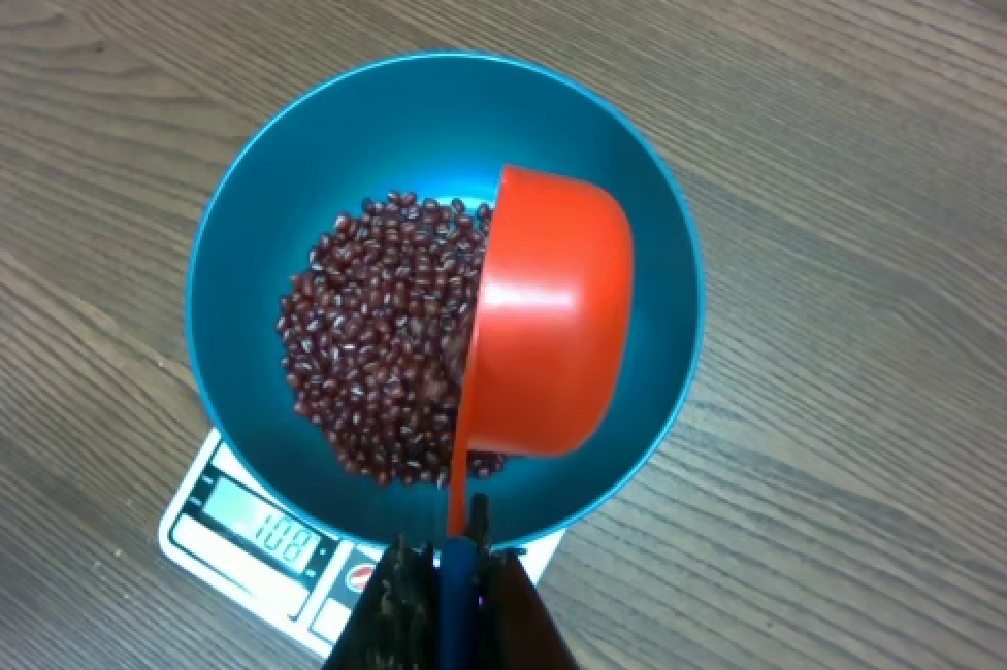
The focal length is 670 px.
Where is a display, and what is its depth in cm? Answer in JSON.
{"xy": [244, 514], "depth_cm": 28.7}
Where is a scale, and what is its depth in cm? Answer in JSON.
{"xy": [291, 570], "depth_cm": 28.3}
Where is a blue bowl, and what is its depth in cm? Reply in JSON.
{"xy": [419, 122], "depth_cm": 25.7}
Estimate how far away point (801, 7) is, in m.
0.344
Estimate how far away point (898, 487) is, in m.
0.298
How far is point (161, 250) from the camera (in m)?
0.328
